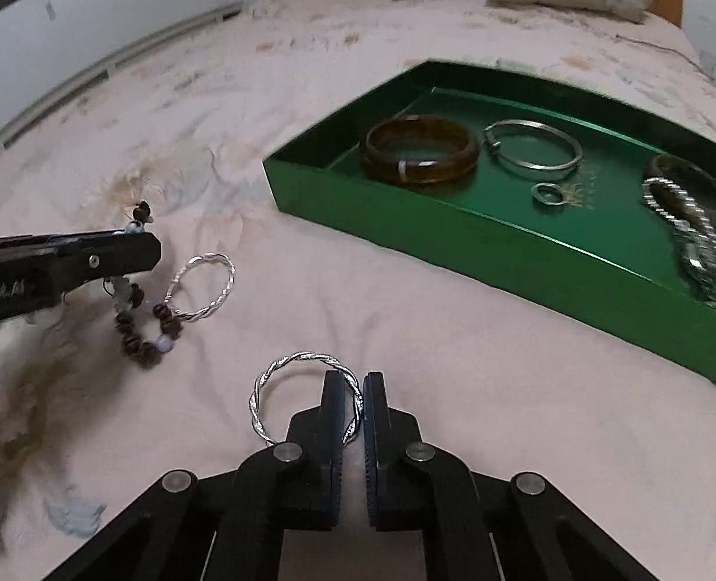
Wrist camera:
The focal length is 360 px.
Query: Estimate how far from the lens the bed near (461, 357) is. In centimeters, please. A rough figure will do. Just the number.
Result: 13
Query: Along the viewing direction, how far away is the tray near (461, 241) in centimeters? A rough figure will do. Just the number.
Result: 14
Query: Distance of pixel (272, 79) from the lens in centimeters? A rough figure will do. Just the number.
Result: 38
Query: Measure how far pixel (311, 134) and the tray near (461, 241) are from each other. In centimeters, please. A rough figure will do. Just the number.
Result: 12
